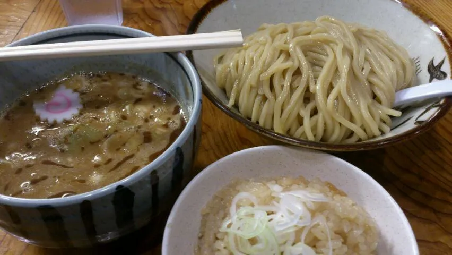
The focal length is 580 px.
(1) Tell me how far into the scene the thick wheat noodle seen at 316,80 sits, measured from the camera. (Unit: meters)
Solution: That's 0.468 meters.
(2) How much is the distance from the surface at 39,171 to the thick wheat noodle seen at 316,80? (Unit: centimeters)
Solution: About 22.5 centimeters apart.
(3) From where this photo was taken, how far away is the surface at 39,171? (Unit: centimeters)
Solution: The surface at 39,171 sits about 38.2 centimeters away.
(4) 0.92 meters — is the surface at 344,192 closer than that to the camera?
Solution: yep
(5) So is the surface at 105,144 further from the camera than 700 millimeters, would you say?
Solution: nope
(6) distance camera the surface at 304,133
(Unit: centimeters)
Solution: 46.1 centimeters or so.
